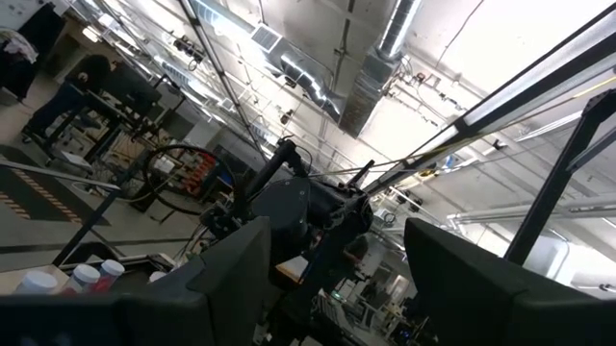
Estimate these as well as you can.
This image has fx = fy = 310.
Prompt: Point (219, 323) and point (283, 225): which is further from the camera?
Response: Point (283, 225)

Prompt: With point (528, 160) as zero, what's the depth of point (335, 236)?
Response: Around -2.010 metres

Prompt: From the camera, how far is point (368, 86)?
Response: Around 2.661 metres

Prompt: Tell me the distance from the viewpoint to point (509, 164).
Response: Around 2.893 metres

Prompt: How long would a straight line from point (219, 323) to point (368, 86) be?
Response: Around 2.765 metres

